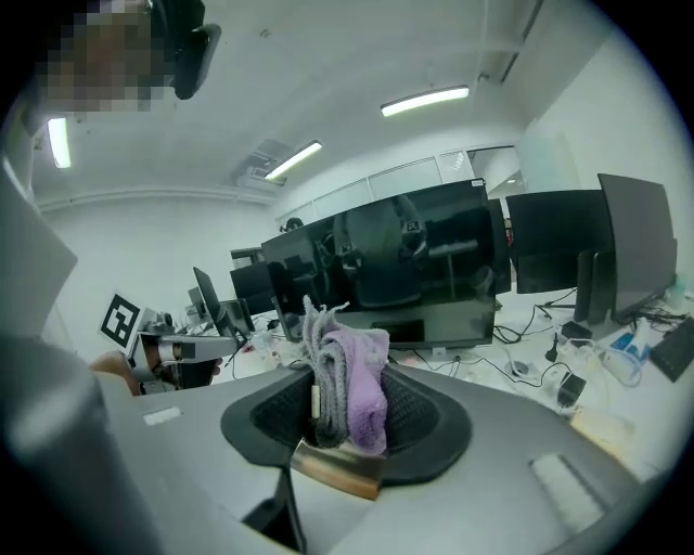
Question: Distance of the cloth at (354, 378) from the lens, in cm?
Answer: Roughly 8.6 centimetres from the viewpoint.

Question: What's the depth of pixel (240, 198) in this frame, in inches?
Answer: Depth: 116.0 inches.

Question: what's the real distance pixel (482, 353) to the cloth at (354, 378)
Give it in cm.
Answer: About 52.6 centimetres.

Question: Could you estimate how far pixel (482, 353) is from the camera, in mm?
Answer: It's roughly 384 millimetres from the lens.

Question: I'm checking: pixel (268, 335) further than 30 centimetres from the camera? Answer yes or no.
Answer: yes

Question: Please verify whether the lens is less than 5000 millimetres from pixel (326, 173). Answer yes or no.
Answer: yes

